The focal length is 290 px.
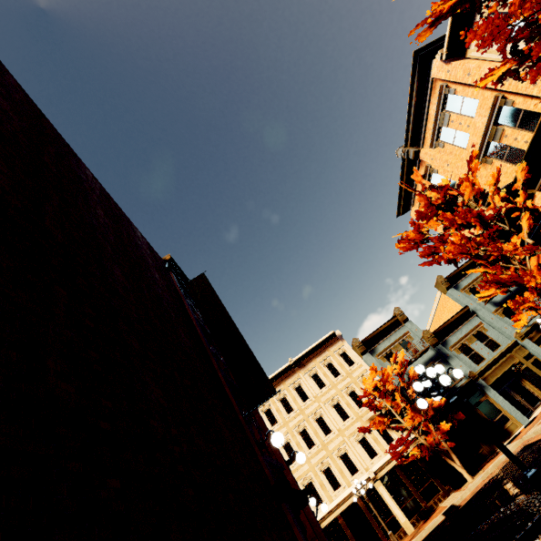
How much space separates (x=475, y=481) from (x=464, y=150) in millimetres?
18789

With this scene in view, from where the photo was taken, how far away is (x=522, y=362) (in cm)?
2184

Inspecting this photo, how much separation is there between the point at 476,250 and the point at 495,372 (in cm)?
1508

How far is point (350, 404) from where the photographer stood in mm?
23464

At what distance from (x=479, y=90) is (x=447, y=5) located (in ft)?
28.6

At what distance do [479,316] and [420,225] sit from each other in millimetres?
14363

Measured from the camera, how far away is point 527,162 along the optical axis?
546 inches

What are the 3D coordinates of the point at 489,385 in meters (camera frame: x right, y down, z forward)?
(16.88, 8.85, 22.20)

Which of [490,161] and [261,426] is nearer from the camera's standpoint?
[261,426]

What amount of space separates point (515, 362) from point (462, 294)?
6.49 metres

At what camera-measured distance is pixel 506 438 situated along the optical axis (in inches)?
763

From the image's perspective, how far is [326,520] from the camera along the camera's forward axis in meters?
19.6

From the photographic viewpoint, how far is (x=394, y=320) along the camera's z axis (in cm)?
2608

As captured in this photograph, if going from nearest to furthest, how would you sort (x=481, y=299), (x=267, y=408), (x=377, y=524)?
(x=481, y=299), (x=377, y=524), (x=267, y=408)

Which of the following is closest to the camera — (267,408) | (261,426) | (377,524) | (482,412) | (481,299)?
(261,426)

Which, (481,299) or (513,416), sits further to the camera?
(513,416)

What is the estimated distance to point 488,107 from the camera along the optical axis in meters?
14.4

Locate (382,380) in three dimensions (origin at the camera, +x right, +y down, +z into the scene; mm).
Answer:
(8029, 7845, 20804)

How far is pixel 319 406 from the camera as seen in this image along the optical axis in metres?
24.0

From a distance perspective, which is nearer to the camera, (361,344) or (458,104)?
(458,104)

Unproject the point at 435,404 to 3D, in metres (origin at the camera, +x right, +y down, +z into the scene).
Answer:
(11.45, 9.27, 20.03)

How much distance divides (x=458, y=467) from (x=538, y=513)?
1358cm

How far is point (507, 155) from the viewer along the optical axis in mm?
15021
